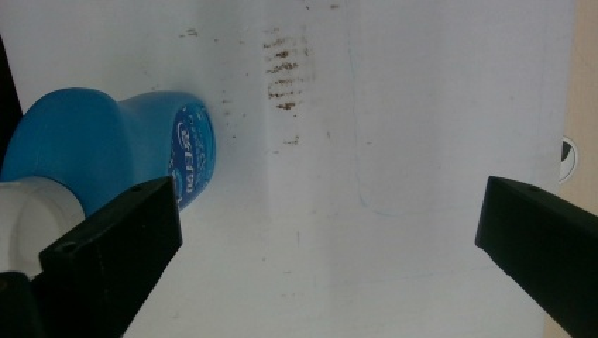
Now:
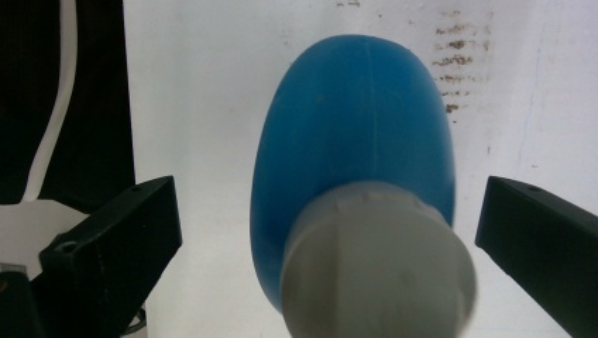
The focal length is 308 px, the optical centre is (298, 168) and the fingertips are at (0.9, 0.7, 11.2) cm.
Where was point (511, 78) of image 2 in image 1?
[332, 74]
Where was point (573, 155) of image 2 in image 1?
[398, 130]
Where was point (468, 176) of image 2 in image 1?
[317, 158]
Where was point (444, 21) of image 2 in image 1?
[268, 38]
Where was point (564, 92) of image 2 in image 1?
[378, 80]
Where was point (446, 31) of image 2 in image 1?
[271, 45]
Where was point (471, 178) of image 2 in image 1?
[319, 159]
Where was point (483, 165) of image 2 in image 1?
[326, 148]
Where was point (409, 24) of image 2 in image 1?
[240, 44]
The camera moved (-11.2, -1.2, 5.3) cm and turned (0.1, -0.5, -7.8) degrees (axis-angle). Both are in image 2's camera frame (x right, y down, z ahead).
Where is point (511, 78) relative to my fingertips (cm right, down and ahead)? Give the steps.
In image 1: (332, 74)
Lens distortion: small
Without the rotation = (332, 74) rotated by (-0.1, 0.5, 7.8) degrees = (347, 80)
Disparity in x = 347 - 511 = -164 px
Pixels from centre = 347 - 298 = 49 px
Depth = (focal length · move right - pixels from centre · move ahead) / disparity = (308 · (-11.2) - 49 · 5.3) / (-164) = (-3449.6 - 259.7) / (-164) = -3709.3 / (-164) = 22.6 cm
Right of the camera ≈ 15.8 cm
Down from the camera ≈ -6.7 cm
Offset = (right, down, depth) - fingertips = (15.8, -6.7, 22.6) - (0.9, 0.7, 11.2) = (14.9, -7.4, 11.4) cm
Between the fingers? no
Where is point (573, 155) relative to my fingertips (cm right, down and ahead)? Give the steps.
In image 1: (398, 130)
Lens distortion: small
Without the rotation = (398, 130) rotated by (-0.1, 0.5, 7.8) degrees = (405, 145)
Disparity in x = 405 - 573 = -168 px
Pixels from centre = 405 - 298 = 107 px
Depth = (focal length · move right - pixels from centre · move ahead) / disparity = (308 · (-11.2) - 107 · 5.3) / (-168) = (-3449.6 - 567.1) / (-168) = -4016.7 / (-168) = 23.9 cm
Right of the camera ≈ 21.6 cm
Down from the camera ≈ -1.0 cm
Offset = (right, down, depth) - fingertips = (21.6, -1.0, 23.9) - (0.9, 0.7, 11.2) = (20.7, -1.7, 12.7) cm
Between the fingers? no
